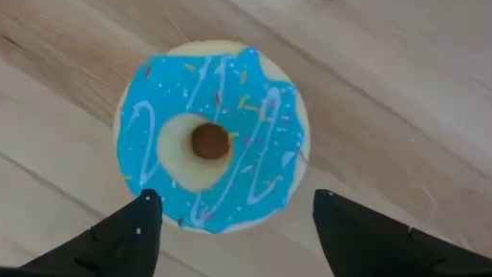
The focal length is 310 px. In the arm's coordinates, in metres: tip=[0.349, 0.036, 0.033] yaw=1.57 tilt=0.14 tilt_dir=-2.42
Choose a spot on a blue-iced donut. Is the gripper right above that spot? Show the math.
Blue-iced donut: pixel (208, 141)
Going straight down, the gripper lands at: (237, 184)
Offset right in the image: about -0.013 m
Offset up in the image: about 0.015 m
Image right, in the arm's axes = (cos(yaw), sin(yaw)) = (cos(1.57), sin(1.57)) = (0.001, 1.000)
Image up, in the arm's axes = (-sin(yaw), cos(yaw)) = (-1.000, 0.001)
Move = offset right * image right + offset up * image up = -0.013 * (0.001, 1.000) + 0.015 * (-1.000, 0.001) = (-0.015, -0.013) m
Target = tip + move = (0.349, 0.036) + (-0.015, -0.013) = (0.334, 0.023) m
Distance to move = sqrt((-0.015)^2 + (-0.013)^2) = 0.01985 m
Lined up (within 0.02 m)? 0.01985 < 0.02, so yes
